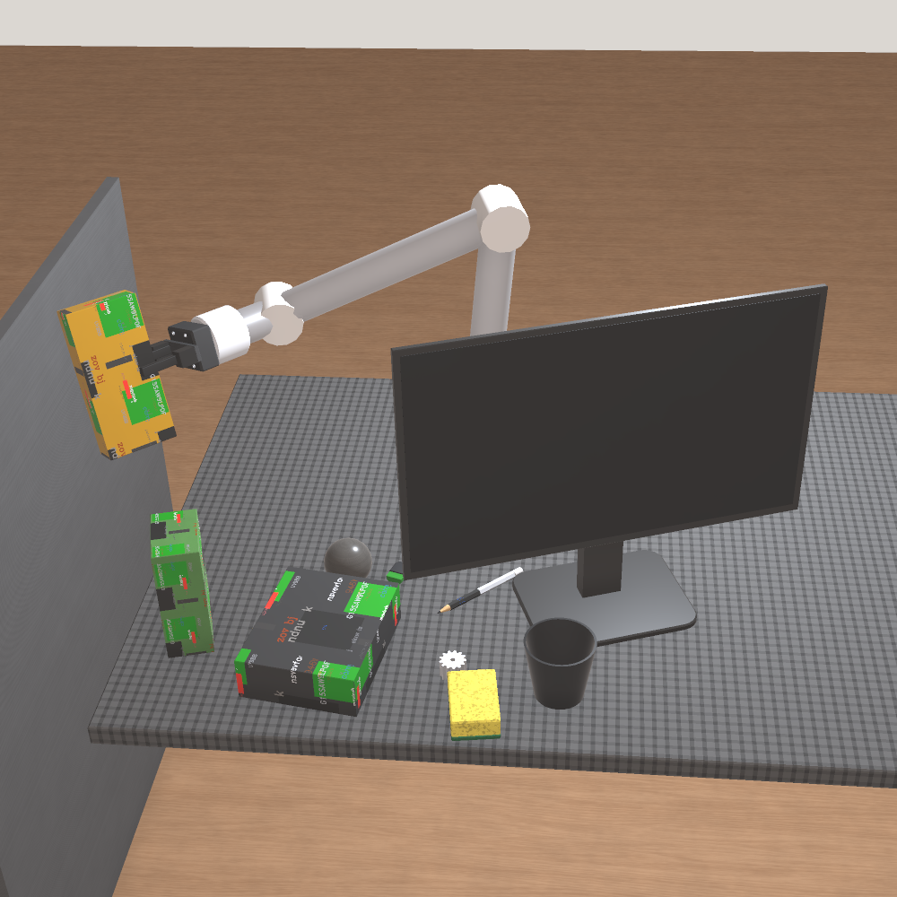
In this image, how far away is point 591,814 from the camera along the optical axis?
2.535 metres

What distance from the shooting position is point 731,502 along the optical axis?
1.912m

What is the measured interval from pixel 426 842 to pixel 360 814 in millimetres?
137

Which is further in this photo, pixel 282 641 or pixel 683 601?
pixel 683 601

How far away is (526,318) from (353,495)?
1953 millimetres

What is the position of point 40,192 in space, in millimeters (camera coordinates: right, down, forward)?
(-1384, -869, 4876)

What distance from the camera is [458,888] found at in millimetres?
2407

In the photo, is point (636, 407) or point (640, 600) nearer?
point (636, 407)

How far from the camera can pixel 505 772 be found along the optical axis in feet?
8.600

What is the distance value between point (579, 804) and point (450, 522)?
0.947 metres

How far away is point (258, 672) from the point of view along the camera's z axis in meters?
1.787

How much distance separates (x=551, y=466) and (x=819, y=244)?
285.6 centimetres

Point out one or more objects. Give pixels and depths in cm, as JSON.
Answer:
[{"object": "plug", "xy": [396, 573], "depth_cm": 200.3}]

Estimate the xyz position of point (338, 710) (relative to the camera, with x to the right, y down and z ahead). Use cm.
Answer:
(-13.7, 32.6, 178.8)

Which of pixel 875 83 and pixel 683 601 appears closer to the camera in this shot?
pixel 683 601

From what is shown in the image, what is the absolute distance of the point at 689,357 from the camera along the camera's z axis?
5.795ft

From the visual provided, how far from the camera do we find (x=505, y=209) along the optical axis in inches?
71.20

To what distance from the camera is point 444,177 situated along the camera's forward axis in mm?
4899
